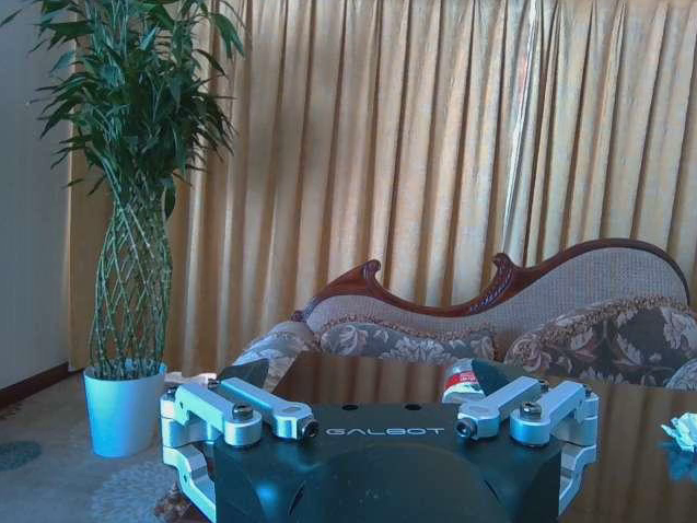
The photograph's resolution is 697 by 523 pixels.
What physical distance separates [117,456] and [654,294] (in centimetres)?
224.2

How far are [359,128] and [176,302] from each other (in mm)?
1439

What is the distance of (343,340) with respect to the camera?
5.353 feet

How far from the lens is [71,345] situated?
8.463 ft

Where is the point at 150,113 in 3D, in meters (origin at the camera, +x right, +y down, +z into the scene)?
(-0.784, -0.588, 1.708)

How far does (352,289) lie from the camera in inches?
75.12

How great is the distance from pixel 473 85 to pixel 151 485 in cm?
241.2

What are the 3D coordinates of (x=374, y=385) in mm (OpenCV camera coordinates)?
(38, 178, 613)

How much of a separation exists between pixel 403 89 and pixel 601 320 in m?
1.540

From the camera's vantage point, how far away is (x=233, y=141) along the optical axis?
8.033ft

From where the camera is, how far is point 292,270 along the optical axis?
8.268ft

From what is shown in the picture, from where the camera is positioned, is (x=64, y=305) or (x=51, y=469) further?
(x=64, y=305)

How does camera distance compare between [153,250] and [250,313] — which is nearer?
[153,250]

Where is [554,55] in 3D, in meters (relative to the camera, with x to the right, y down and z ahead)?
(1.112, -1.115, 2.321)

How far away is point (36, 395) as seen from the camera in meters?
2.295

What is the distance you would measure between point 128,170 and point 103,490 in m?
1.232

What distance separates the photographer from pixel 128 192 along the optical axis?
1767 millimetres

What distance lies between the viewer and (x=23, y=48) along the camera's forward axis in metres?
2.168

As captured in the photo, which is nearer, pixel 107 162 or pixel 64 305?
pixel 107 162

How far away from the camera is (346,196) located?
2.438m

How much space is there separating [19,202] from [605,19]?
3.223 meters
